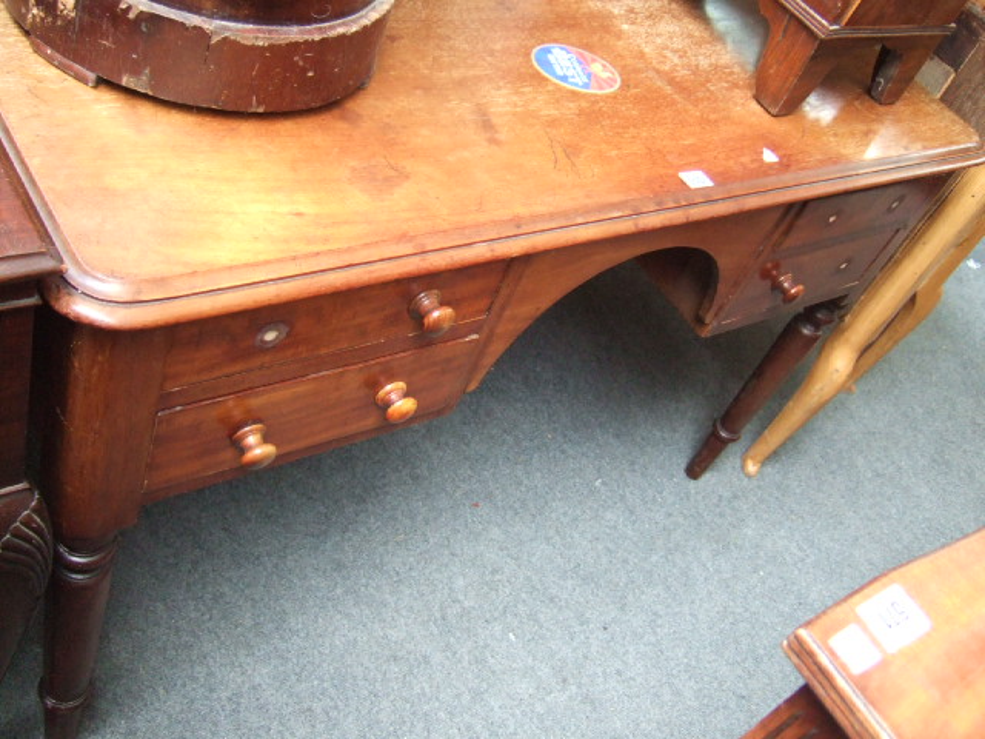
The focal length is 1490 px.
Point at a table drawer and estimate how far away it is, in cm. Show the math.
Location: (330, 327)
Edges: (166, 361), (496, 290)
Span in pixels = sqrt((496 - 166)^2 + (361 - 290)^2) = 338 px
True span: about 31.2 cm
Depth = focal length * true span / span in pixels = 1490 * 31.2 / 338 = 137.5 cm
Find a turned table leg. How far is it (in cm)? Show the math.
Location: (764, 382)
Edges: (688, 476), (828, 302)
Span in pixels = sqrt((828 - 688)^2 + (476 - 302)^2) = 223 px
True span: about 31.2 cm
Depth = focal length * true span / span in pixels = 1490 * 31.2 / 223 = 208.5 cm
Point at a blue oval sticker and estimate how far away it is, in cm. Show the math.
Location: (576, 68)
Edges: (533, 53), (619, 83)
Span in pixels = sqrt((619 - 533)^2 + (83 - 53)^2) = 91 px
True span: about 10.1 cm
Depth = focal length * true span / span in pixels = 1490 * 10.1 / 91 = 165.4 cm
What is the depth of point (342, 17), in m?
1.36
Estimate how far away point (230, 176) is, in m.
1.33
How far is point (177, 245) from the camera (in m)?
1.26
